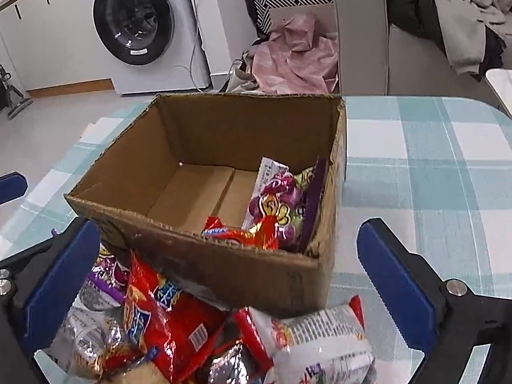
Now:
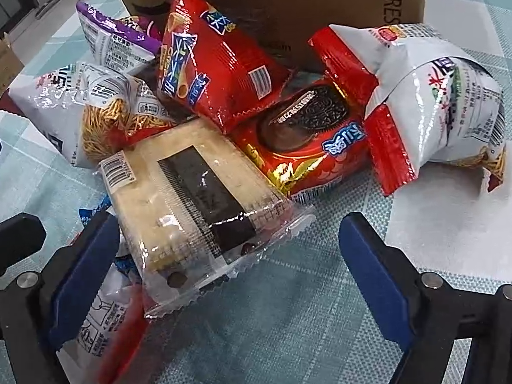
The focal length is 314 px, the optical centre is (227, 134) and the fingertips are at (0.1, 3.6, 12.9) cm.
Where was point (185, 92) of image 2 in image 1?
[144, 350]
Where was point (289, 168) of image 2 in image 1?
out of view
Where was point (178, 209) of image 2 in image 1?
out of view
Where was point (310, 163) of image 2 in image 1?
out of view
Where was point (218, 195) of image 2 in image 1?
out of view
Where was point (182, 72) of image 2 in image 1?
[141, 336]
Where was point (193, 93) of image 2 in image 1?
[150, 355]
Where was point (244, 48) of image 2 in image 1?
[186, 313]
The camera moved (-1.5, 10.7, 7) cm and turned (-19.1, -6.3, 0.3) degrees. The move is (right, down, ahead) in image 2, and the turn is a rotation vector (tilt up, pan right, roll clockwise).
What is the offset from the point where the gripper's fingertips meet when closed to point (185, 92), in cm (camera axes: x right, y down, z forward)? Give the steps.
Same point in image 1: (144, 350)
Lens distortion: too large to triangulate
Estimated depth ≈ 15.6 cm
Right of the camera = (x − centre x) × depth ÷ focal length = (185 − 227) × 15.6 ÷ 314 = -2.1 cm
Down from the camera = (y − centre y) × depth ÷ focal length = (92 − 134) × 15.6 ÷ 314 = -2.1 cm
Offset = (right, down, depth) − fingertips = (-2.1, -2.1, 15.6) − (0.1, 3.6, 12.9) = (-2.2, -5.7, 2.7) cm
Between the fingers? no
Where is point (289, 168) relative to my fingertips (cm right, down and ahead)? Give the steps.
Same point in image 1: out of view, so can't triangulate
Estimated depth ≈ 13.3 cm
Right of the camera = (x − centre x) × depth ÷ focal length = (289 − 227) × 13.3 ÷ 314 = 2.6 cm
Down from the camera = (y − centre y) × depth ÷ focal length = (168 − 134) × 13.3 ÷ 314 = 1.4 cm
Offset = (right, down, depth) − fingertips = (2.6, 1.4, 13.3) − (0.1, 3.6, 12.9) = (2.5, -2.2, 0.4) cm
Between the fingers? no
